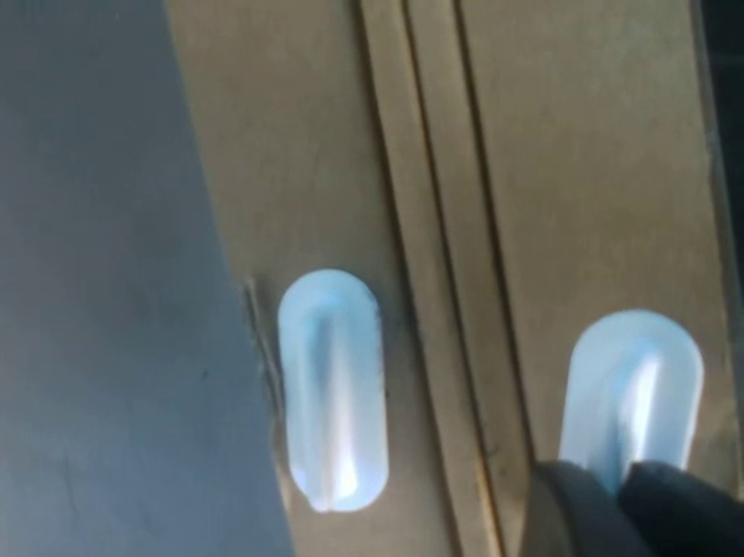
The free handle at column 333, row 387 — how wide is it in reality? 0.016 m
Tell me which of the free handle at column 333, row 387 and the gripped handle at column 630, row 387 is more distant from the lens. the free handle
What is the longest dimension of the free handle at column 333, row 387? 0.041 m
